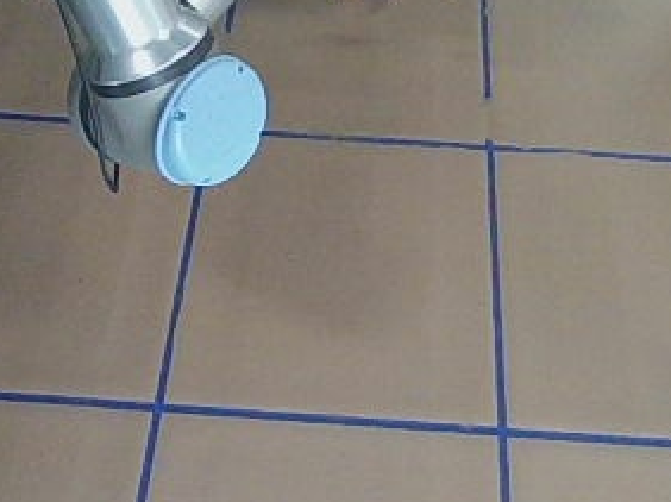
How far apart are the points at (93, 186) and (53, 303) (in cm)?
17.5
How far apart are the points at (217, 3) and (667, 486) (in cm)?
72.5
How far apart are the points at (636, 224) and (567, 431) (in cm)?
30.8
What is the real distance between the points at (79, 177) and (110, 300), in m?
0.20
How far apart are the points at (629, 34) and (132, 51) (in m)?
0.90
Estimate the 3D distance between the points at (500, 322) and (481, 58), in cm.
43.7
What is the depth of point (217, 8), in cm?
94.1
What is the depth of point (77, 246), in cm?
114.7
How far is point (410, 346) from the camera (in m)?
1.07
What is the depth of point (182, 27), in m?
0.74
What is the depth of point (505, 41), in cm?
135.5
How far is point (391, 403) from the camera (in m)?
1.03
